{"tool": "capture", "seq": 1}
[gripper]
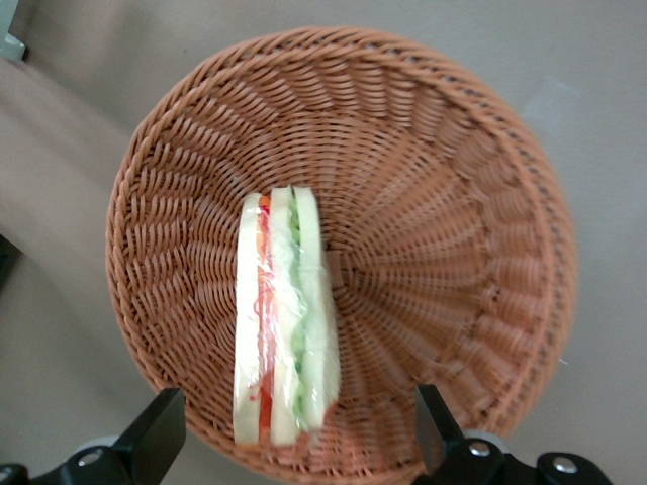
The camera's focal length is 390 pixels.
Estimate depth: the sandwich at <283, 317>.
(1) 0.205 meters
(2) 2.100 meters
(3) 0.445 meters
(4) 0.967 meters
1
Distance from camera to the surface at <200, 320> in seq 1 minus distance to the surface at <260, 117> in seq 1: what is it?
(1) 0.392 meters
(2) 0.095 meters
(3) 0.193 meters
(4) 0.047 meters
4
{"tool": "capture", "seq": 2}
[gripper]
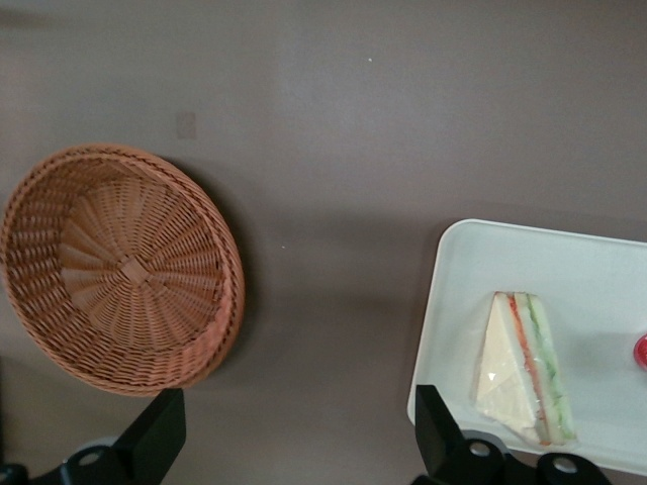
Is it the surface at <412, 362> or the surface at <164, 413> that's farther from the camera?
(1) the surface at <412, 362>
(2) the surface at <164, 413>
1
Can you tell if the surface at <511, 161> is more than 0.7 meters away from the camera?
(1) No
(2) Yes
1
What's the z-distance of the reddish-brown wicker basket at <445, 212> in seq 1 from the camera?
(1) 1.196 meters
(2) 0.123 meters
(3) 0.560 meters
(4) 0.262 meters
4
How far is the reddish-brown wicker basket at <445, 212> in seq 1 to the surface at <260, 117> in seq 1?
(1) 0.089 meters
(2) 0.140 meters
2
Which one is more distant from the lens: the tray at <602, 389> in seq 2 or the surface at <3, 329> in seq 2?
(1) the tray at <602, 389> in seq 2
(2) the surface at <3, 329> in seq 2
2
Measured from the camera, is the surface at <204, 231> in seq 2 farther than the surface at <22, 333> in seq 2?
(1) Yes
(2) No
2
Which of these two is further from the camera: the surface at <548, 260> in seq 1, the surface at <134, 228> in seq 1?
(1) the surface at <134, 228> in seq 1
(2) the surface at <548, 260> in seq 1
1
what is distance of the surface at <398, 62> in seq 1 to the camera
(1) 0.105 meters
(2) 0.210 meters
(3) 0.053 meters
2
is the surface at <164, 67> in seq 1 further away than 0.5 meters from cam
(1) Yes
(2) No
2
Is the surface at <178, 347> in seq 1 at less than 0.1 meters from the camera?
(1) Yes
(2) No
2
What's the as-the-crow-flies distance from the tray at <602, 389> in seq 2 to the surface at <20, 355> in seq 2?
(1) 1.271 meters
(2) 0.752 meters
2
